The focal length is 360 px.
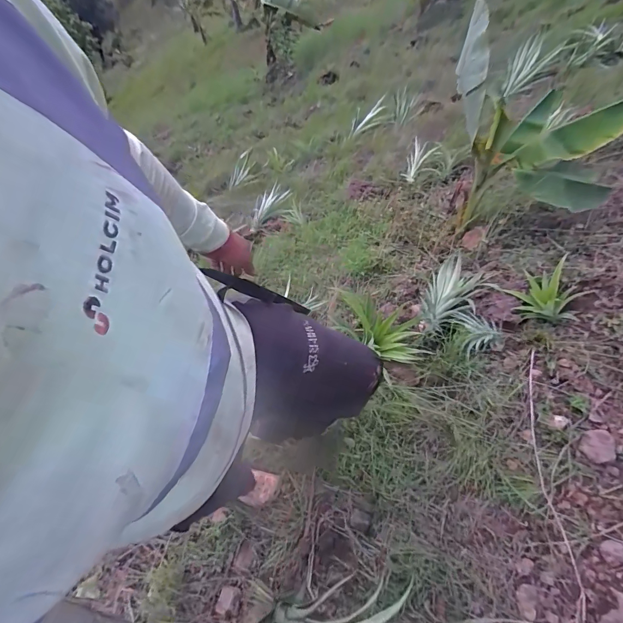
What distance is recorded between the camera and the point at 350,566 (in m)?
0.949

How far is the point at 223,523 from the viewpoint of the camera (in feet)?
3.703

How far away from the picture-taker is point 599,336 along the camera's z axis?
1082mm

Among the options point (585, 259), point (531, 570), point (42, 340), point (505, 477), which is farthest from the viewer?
point (585, 259)

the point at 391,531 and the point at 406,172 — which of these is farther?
the point at 406,172

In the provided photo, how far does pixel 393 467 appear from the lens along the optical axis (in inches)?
42.04

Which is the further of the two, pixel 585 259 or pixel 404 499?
pixel 585 259

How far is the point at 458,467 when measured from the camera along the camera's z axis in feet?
3.210

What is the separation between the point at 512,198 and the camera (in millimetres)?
1587

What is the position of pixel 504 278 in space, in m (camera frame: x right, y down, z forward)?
(0.711, -0.120, 1.308)

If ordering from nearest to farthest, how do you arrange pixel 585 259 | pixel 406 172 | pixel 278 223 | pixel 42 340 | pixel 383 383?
pixel 42 340 < pixel 383 383 < pixel 585 259 < pixel 406 172 < pixel 278 223

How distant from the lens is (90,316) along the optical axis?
0.682 ft

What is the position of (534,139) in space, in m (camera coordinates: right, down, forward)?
(0.827, -0.635, 1.327)

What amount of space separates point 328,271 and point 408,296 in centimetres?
45.1

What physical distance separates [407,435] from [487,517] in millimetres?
295

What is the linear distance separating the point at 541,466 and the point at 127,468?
103.1 cm

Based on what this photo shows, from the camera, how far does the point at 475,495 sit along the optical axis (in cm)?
97.1

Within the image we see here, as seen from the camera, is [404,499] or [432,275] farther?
[432,275]

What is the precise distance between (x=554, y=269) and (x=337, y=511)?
1.083 m

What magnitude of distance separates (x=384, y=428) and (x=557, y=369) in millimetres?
551

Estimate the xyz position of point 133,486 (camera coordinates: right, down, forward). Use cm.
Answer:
(-11.8, 11.7, 23.9)

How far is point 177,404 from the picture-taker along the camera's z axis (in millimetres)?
281

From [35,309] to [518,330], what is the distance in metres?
1.282
